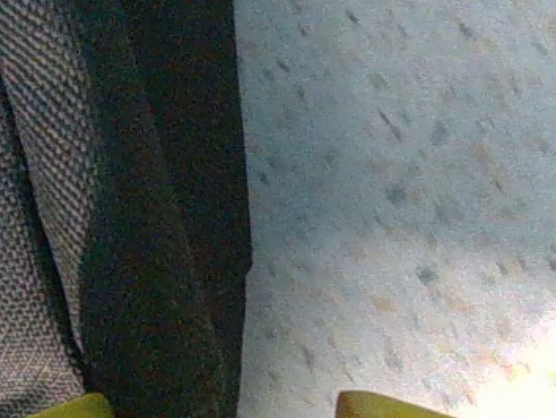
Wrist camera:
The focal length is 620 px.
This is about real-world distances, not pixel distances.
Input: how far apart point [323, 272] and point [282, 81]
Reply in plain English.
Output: The distance separating point [323, 272] and point [282, 81] is roughly 0.04 m.
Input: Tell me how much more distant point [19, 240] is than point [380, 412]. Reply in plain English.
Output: Measured from the camera, point [19, 240] sits behind point [380, 412] by 0.03 m.
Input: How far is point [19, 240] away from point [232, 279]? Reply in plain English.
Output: A straight line from point [19, 240] to point [232, 279] would be 0.04 m long.
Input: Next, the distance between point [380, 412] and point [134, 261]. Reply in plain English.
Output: A straight line from point [380, 412] to point [134, 261] would be 0.04 m long.
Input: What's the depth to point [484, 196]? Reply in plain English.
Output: The camera sees point [484, 196] at a depth of 0.12 m.
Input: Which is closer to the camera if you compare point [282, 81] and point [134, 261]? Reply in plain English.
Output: In this photo, of point [282, 81] and point [134, 261], the one closer to the camera is point [134, 261].
